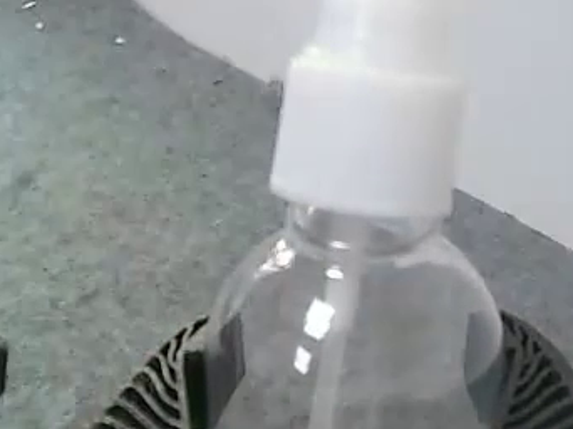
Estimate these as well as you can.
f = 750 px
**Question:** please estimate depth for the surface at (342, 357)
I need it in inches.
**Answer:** 4

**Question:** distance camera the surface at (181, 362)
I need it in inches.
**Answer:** 4

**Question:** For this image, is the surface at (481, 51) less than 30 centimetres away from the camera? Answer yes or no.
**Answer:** no

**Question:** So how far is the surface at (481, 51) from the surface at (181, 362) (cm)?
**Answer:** 52

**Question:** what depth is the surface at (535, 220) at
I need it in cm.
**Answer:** 60

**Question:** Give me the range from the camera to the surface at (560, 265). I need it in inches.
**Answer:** 22

